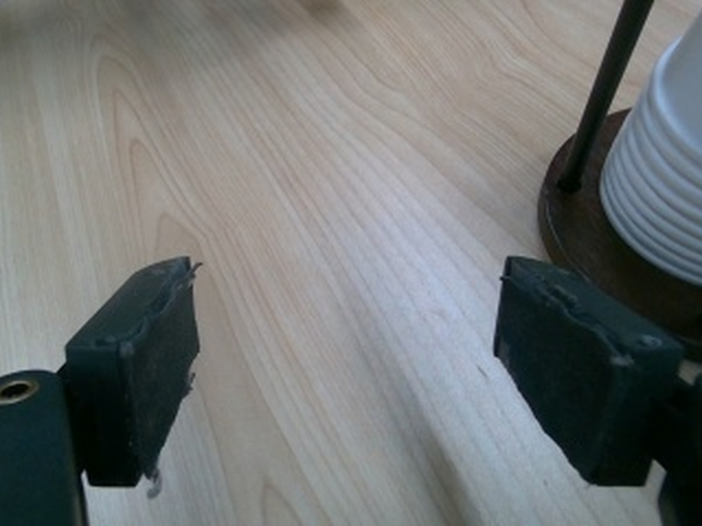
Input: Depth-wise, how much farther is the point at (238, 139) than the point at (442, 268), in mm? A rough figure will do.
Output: about 48 millimeters
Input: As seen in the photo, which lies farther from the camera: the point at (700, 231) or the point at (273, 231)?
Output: the point at (273, 231)
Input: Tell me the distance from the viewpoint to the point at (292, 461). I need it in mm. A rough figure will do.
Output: about 154 millimeters
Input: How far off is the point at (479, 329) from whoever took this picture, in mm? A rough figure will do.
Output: about 172 millimeters
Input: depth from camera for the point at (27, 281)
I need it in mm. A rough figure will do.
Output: about 202 millimeters
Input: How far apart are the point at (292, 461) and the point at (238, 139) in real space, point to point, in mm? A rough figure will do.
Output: about 155 millimeters
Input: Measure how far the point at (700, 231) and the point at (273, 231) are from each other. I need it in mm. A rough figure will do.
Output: about 145 millimeters
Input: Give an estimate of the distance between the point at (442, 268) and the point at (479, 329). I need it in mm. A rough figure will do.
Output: about 28 millimeters
